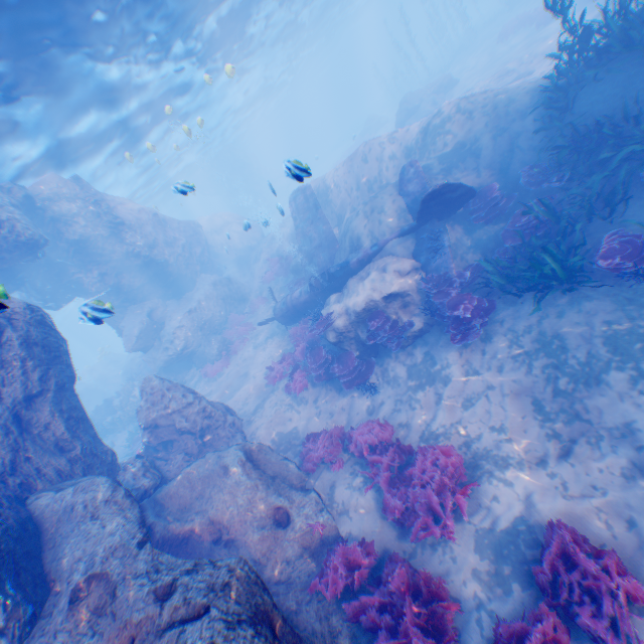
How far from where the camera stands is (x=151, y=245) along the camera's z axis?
19547mm

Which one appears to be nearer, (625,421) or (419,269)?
(625,421)

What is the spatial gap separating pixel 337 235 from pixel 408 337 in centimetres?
837

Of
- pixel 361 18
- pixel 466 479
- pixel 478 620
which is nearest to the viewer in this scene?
pixel 478 620

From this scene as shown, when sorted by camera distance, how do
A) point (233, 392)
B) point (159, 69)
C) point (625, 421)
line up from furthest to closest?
point (159, 69) > point (233, 392) > point (625, 421)

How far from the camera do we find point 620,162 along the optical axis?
7.61 meters

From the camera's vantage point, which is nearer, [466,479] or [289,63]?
[466,479]

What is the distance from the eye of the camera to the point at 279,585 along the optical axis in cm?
620

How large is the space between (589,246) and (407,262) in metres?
5.04

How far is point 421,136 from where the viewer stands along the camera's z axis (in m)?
13.9

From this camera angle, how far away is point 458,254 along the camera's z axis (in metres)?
10.8

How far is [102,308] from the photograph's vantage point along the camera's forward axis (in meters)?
6.62

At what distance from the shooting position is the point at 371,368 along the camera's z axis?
11.3m

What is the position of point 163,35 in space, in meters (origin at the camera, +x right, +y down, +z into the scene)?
(-7.34, -13.26, 14.91)

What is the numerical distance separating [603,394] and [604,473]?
1.55 m

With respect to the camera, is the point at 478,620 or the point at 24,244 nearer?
the point at 478,620

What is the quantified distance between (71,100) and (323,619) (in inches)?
762

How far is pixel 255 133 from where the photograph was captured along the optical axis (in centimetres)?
7225

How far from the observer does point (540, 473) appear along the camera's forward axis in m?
6.17

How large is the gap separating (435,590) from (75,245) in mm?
21192

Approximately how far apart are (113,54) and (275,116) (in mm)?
73902

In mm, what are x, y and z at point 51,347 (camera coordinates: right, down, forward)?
(-7578, 720, 9031)

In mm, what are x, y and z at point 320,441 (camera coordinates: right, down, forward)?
(-46, 3613, 9758)
